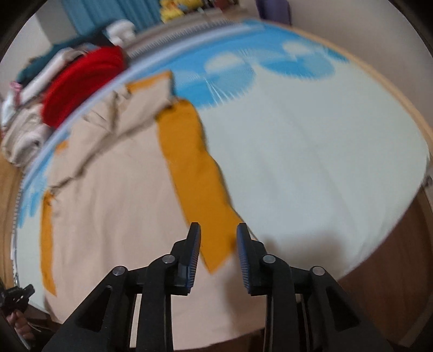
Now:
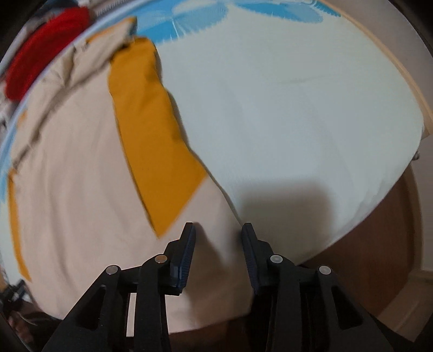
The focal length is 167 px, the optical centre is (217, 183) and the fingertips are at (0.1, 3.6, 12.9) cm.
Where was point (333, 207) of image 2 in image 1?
[340, 249]
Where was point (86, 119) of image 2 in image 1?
[141, 172]
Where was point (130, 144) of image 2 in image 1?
[188, 203]
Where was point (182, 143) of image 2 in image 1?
[229, 207]
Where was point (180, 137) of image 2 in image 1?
[228, 202]
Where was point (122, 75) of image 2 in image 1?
[172, 137]
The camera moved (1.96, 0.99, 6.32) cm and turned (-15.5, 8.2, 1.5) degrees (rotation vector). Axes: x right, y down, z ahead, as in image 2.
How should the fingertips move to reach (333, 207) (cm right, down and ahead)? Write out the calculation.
Match in image 1: (340, 249)
Lens distortion: too large to triangulate
Estimated depth ≈ 14.1 cm
Right of the camera ≈ 12.0 cm
Down from the camera ≈ 2.4 cm
Offset = (right, down, depth) - fingertips = (12.0, 2.4, 14.1) - (0.1, 3.6, 12.9) = (11.9, -1.2, 1.2) cm
Between the fingers? no
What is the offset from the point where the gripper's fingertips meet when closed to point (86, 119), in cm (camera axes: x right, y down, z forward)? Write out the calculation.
Match in image 1: (141, 172)
Lens distortion: too large to triangulate
Estimated depth ≈ 18.1 cm
Right of the camera ≈ -19.8 cm
Down from the camera ≈ -9.8 cm
Offset = (right, down, depth) - fingertips = (-19.8, -9.8, 18.1) - (0.1, 3.6, 12.9) = (-19.9, -13.4, 5.2) cm
Between the fingers? no
